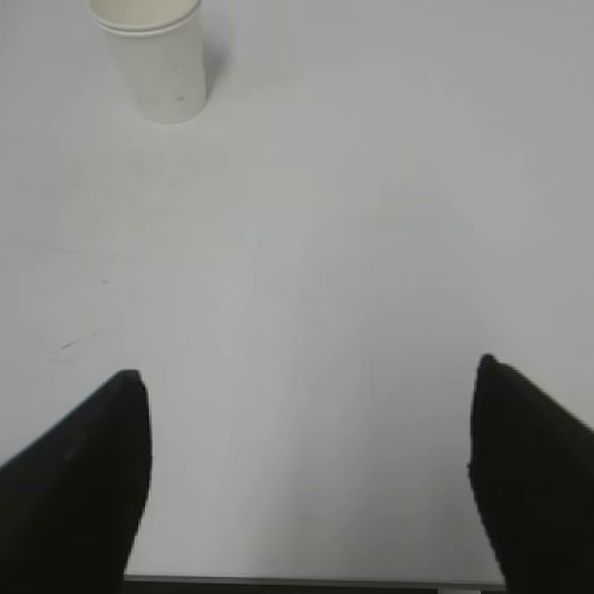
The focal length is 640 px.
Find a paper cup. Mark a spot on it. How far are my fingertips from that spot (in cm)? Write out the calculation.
Where the fingertips would meet: pixel (310, 405), depth ≈ 12.1 cm
Paper cup: pixel (174, 70), depth ≈ 43.8 cm
Ahead = object depth − fingertip depth = 43.8 − 12.1 = 31.7 cm
Right of the fingertips ≈ -9.5 cm
Down from the fingertips ≈ -16.0 cm
Total distance = √(ahead² + right² + down²) = √(31.7² + (-9.5)² + (-16.0)²) = 36.8 cm
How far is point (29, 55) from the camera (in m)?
0.524
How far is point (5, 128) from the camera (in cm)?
47.6
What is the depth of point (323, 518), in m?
0.318
